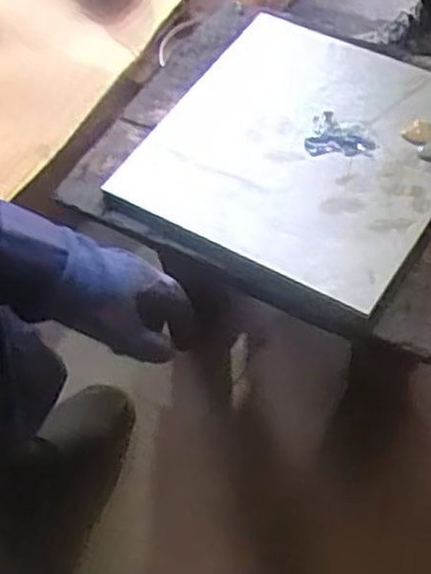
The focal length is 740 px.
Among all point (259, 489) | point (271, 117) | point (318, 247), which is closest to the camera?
point (318, 247)

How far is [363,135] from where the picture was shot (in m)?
0.76

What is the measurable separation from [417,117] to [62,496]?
580mm

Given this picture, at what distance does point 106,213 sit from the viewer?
75.5cm

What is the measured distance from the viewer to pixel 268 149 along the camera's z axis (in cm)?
75.6

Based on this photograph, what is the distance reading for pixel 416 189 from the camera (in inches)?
27.79

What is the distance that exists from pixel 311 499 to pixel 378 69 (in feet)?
1.65

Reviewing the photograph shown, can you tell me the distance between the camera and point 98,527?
85.0 cm

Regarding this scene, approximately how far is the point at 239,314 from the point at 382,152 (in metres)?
0.30

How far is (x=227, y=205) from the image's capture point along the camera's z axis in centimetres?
72.1

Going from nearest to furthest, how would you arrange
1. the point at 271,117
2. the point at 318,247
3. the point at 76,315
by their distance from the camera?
1. the point at 76,315
2. the point at 318,247
3. the point at 271,117

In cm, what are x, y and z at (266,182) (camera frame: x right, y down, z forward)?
(5.1, -10.1, 73.3)

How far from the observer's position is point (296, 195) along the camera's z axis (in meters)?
0.72

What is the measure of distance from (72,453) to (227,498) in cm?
19.4

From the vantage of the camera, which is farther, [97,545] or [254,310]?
[254,310]

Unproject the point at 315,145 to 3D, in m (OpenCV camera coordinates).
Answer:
(0.102, -0.142, 0.758)

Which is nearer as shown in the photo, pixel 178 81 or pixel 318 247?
pixel 318 247

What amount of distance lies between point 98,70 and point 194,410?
516 mm

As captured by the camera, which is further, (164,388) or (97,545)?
(164,388)

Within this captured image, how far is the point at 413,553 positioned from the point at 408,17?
0.80 m

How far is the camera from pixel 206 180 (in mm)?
744

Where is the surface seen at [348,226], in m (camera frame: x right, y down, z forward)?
(0.125, -0.056, 0.696)

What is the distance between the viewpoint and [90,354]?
93.2 centimetres
